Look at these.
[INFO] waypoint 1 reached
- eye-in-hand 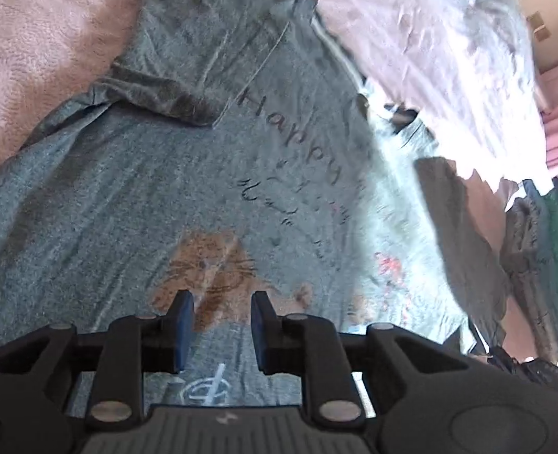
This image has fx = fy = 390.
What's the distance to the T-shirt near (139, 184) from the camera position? 20.7 cm
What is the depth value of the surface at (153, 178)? 21.3 cm
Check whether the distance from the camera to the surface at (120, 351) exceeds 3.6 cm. yes
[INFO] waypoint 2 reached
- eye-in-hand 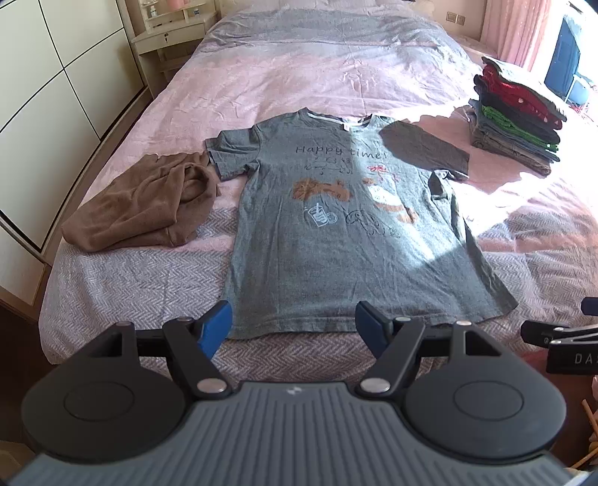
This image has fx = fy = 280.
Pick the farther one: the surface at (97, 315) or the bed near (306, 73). the bed near (306, 73)
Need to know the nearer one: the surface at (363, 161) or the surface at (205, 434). the surface at (205, 434)
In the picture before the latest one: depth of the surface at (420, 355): 8.6 cm
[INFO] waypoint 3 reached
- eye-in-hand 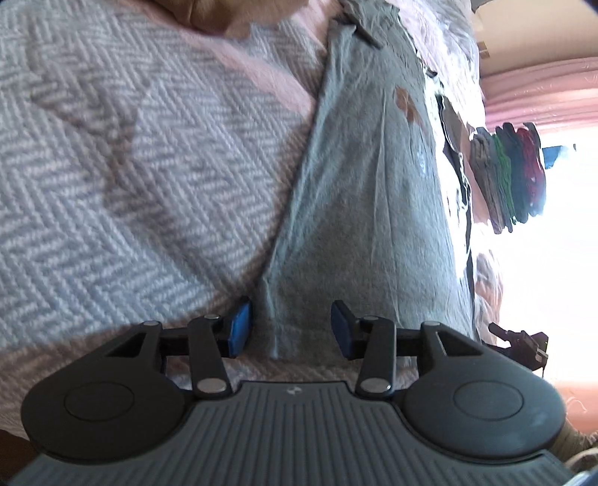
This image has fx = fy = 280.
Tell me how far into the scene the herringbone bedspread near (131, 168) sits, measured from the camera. 9.9 cm
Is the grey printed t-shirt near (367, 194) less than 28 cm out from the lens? yes
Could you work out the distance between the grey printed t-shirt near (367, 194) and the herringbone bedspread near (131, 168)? 16.7 cm
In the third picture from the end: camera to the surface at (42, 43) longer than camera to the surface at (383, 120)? no
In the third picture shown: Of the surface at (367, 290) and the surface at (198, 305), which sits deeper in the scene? the surface at (367, 290)
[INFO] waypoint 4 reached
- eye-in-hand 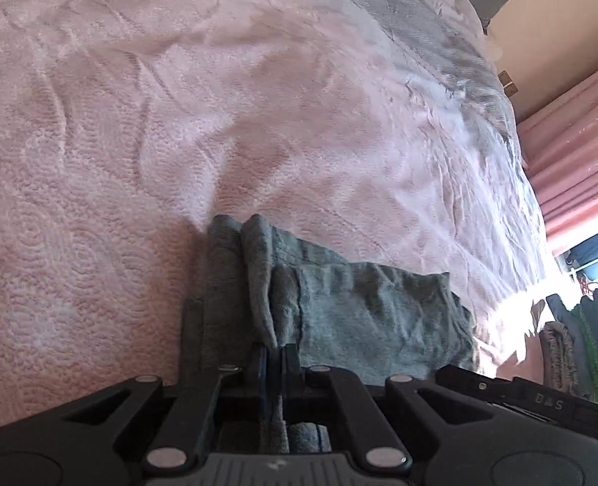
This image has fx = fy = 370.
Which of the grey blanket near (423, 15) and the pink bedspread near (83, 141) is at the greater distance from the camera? the grey blanket
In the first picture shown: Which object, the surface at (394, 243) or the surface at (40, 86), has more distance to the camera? the surface at (394, 243)
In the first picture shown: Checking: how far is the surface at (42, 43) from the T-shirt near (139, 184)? 11.6 cm
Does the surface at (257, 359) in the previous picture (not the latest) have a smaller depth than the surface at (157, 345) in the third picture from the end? no
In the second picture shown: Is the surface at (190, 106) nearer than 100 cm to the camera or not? yes
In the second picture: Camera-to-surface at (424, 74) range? 90.9 cm
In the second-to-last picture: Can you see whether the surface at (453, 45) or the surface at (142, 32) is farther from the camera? the surface at (453, 45)
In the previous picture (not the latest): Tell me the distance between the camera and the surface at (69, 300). 7.4 cm
